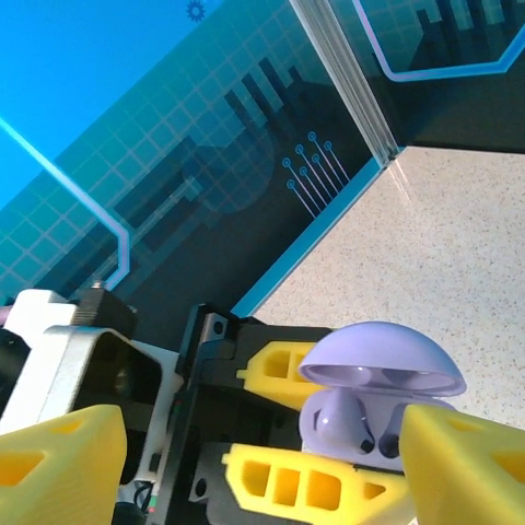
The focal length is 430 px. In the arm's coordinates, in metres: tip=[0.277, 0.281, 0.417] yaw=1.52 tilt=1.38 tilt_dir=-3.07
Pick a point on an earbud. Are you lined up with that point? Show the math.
Earbud: pixel (339, 421)
Spot straight below the gripper: (363, 509)
Gap right in the picture ≈ 0.004 m
Gap up in the picture ≈ 0.017 m
Picture right, in the arm's axes = (cos(yaw), sin(yaw)) = (cos(1.52), sin(1.52)) = (0.051, 0.999)
Picture up, in the arm's axes = (-sin(yaw), cos(yaw)) = (-0.999, 0.051)
Move = gap right × picture right + gap up × picture up = 0.004 × (0.051, 0.999) + 0.017 × (-0.999, 0.051) = (-0.017, 0.005) m
Target = tip + move = (0.277, 0.281) + (-0.017, 0.005) = (0.260, 0.286) m
Length of the move = √((-0.017)² + 0.005²) = 0.018 m
Lined up (within 0.02 m)? 0.018 < 0.02, so yes
